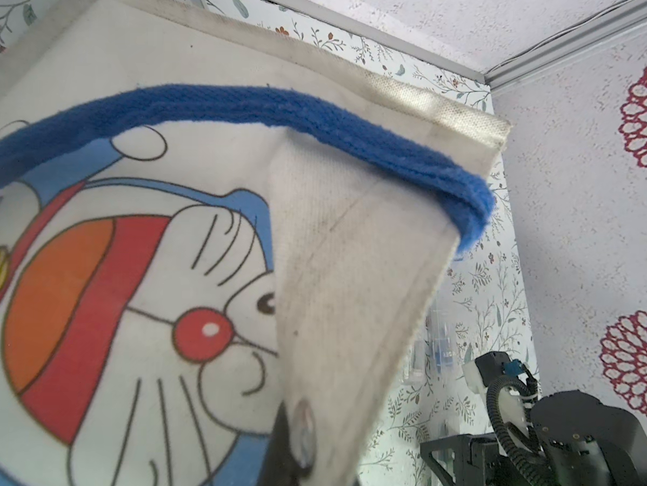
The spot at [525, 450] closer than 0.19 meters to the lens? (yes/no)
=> no
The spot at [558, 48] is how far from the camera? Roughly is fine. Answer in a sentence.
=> The spot at [558, 48] appears at a camera distance of 65 centimeters.
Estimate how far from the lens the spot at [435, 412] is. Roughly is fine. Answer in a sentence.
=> The z-distance from the camera to the spot at [435, 412] is 48 centimeters.
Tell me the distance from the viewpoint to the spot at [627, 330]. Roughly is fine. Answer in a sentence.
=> In camera coordinates, the spot at [627, 330] has a depth of 65 centimeters.
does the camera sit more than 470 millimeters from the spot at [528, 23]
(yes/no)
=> yes
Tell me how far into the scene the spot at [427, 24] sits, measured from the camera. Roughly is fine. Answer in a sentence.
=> In camera coordinates, the spot at [427, 24] has a depth of 56 centimeters.
